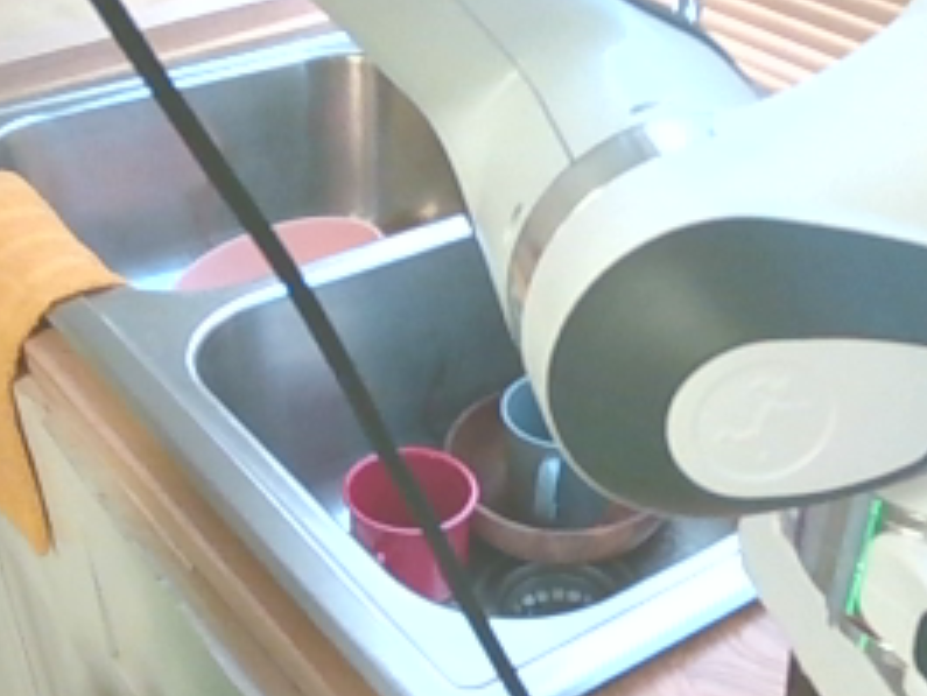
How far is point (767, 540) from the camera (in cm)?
51.4
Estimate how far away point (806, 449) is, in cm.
32.5
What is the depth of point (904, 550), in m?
0.380
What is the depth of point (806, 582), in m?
0.485
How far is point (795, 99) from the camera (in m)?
0.328
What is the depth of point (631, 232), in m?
0.312
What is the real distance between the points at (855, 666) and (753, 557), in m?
0.081
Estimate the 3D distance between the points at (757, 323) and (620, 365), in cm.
3.2
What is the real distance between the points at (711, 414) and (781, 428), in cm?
1.8
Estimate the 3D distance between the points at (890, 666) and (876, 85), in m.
0.197
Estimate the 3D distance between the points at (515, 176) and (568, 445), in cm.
8.2
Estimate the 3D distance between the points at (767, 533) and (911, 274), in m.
0.215
